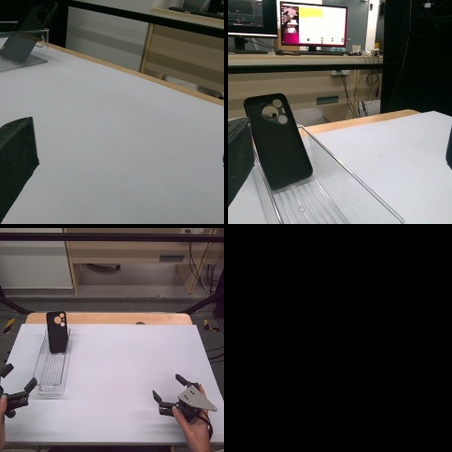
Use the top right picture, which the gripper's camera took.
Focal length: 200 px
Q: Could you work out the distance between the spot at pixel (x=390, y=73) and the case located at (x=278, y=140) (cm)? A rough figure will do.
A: Roughly 143 centimetres in a straight line.
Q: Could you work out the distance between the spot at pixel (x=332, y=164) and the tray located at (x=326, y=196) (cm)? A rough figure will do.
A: Roughly 6 centimetres in a straight line.
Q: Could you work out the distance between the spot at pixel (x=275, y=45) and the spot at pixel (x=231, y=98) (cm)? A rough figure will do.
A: Roughly 78 centimetres in a straight line.
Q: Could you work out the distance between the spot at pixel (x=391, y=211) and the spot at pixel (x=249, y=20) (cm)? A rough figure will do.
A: Roughly 180 centimetres in a straight line.
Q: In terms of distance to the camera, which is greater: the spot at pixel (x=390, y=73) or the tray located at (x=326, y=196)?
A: Probably the spot at pixel (x=390, y=73).
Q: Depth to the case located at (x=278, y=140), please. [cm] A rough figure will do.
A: 34 centimetres or so.
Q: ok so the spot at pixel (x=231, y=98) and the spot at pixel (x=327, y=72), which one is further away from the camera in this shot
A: I'd go with the spot at pixel (x=327, y=72).
